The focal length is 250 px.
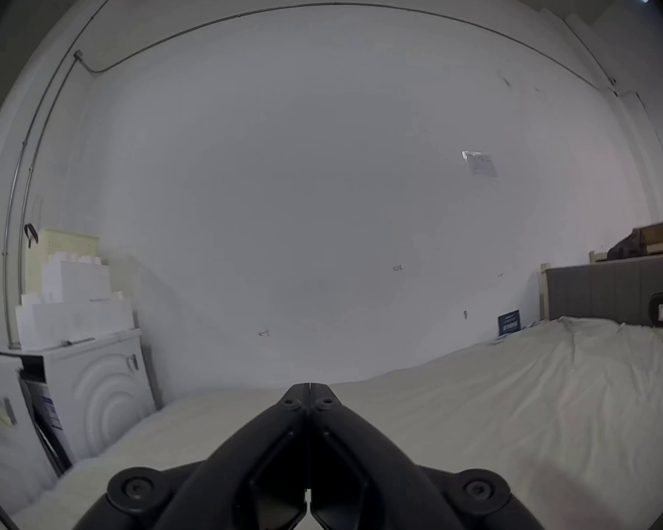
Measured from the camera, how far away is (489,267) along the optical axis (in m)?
1.181

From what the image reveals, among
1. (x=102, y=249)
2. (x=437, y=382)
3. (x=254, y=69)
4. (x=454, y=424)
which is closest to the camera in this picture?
(x=454, y=424)

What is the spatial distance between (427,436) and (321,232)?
0.896 metres

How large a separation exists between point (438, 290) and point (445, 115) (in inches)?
41.47

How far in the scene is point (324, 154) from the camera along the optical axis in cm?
116.0

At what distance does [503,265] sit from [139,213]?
202.9 cm

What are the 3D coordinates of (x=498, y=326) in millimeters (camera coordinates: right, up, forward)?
(925, -322, 1155)

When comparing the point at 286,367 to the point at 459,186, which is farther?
the point at 459,186

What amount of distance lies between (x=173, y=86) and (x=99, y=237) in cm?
108.8

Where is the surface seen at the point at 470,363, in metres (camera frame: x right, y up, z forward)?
(0.596, -0.404, 0.900)

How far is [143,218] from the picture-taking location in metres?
1.067

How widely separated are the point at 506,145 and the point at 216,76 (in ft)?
6.246

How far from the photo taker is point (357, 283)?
111.5 cm

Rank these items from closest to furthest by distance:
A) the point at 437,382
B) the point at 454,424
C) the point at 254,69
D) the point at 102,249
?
the point at 454,424, the point at 437,382, the point at 102,249, the point at 254,69

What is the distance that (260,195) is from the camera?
1.118 m

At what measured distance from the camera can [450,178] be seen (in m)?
1.208

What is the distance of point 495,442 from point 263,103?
169.2cm

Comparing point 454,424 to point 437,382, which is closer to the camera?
point 454,424

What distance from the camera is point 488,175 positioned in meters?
1.236

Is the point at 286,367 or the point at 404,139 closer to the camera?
the point at 286,367

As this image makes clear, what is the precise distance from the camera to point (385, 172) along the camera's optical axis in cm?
117.6

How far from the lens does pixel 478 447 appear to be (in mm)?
404

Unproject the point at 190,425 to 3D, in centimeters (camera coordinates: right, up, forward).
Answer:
(-47.0, -54.7, 63.3)
